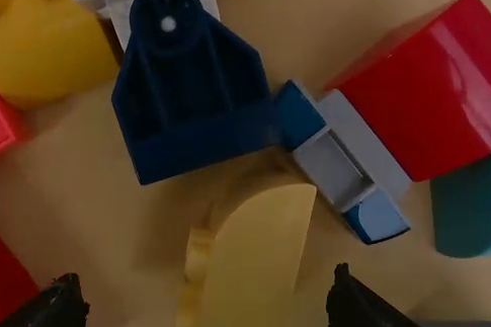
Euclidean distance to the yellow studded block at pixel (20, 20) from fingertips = 7.9 cm.
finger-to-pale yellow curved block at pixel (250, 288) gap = 1.5 cm.
